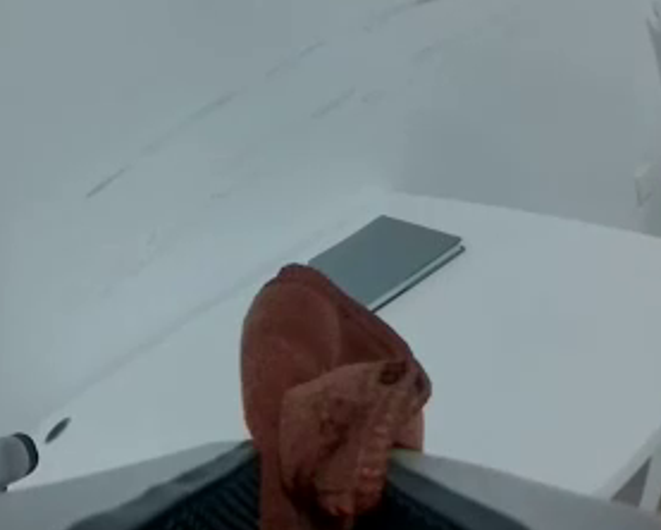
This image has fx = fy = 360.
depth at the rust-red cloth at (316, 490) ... 3.5 inches
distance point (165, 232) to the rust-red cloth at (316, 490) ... 26.1 inches
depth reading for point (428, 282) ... 15.9 inches
